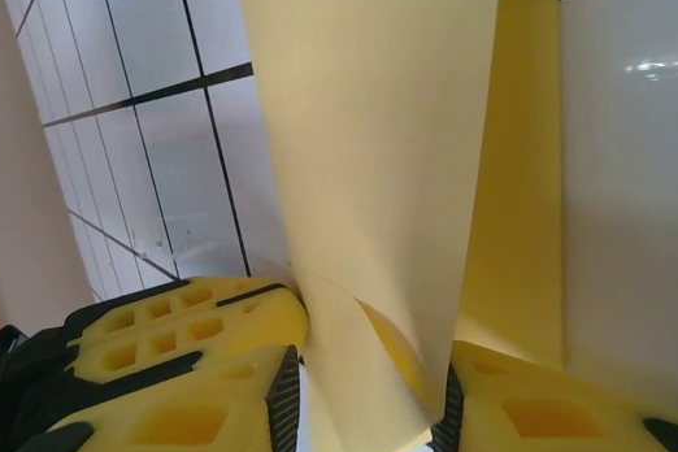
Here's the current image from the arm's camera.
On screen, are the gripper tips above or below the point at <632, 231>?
below

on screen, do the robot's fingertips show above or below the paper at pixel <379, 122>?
below

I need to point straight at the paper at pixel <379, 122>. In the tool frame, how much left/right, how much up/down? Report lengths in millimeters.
4mm right, 35mm up

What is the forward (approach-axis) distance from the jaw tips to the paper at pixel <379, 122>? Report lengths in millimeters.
34mm

